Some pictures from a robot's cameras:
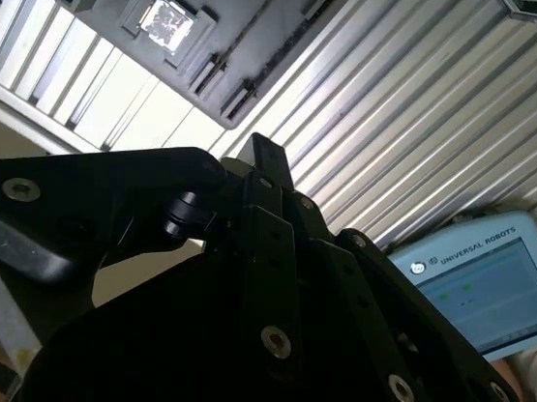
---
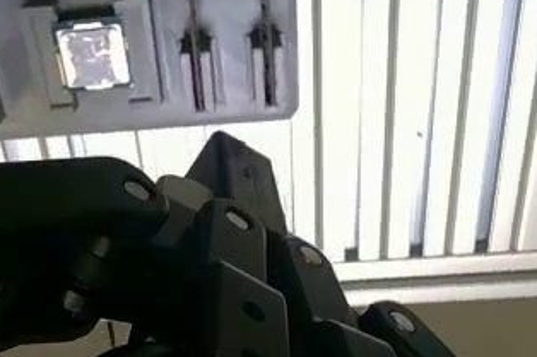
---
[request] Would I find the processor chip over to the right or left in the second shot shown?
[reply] left
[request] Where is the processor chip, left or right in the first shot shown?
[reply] left
